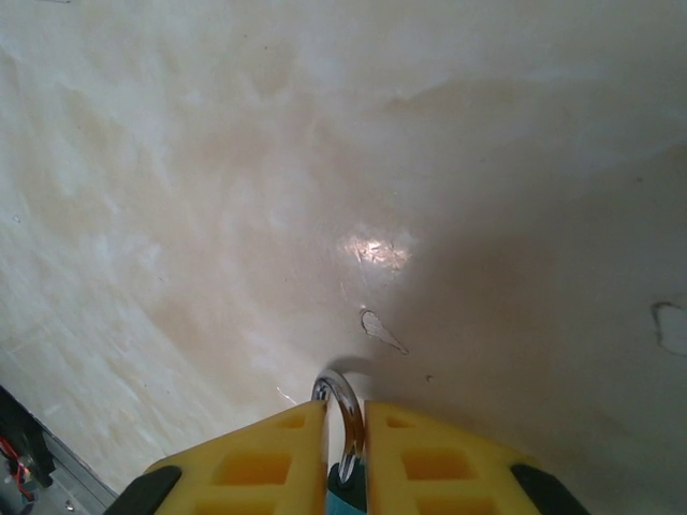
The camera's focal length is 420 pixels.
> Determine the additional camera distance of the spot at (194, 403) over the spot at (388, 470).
~3.4 in
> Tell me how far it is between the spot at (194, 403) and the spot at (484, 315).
~4.6 in
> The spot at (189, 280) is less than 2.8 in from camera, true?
no
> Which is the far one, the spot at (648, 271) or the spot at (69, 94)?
the spot at (69, 94)
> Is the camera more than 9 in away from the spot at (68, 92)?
no
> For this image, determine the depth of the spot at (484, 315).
~2.9 in
